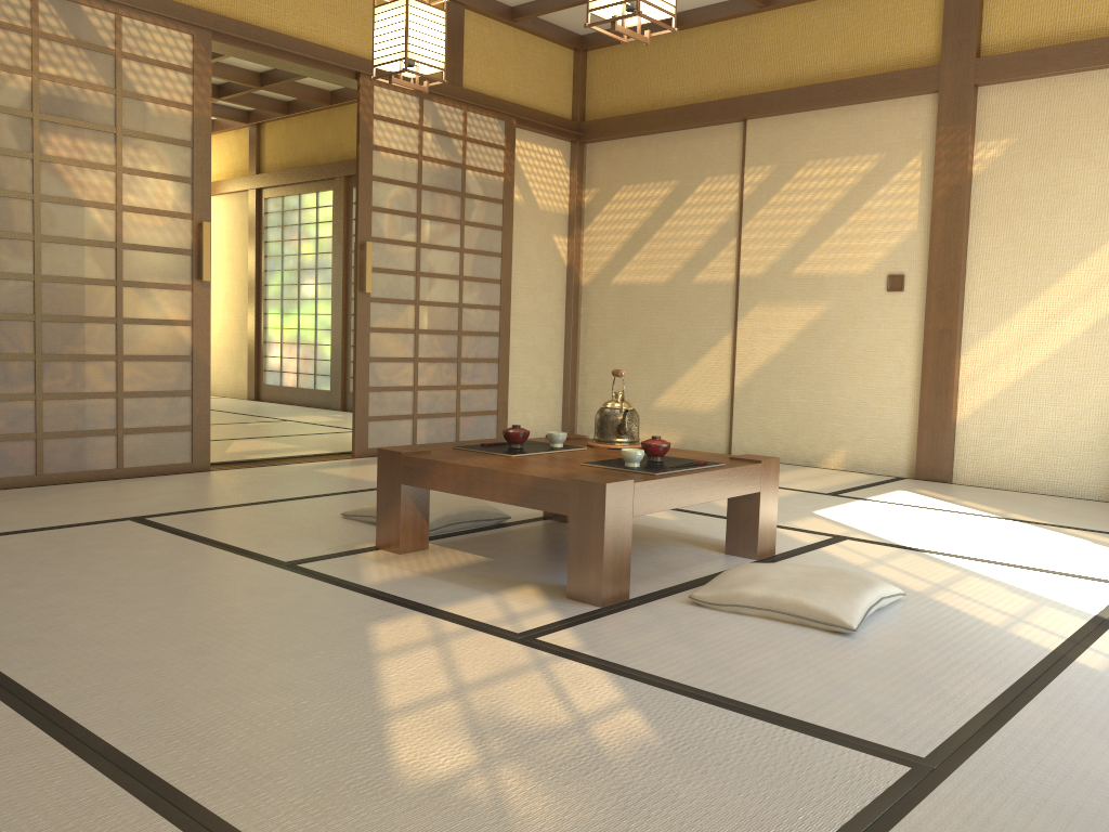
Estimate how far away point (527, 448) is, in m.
3.501
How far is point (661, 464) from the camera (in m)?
3.155
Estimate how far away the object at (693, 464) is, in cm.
311.4
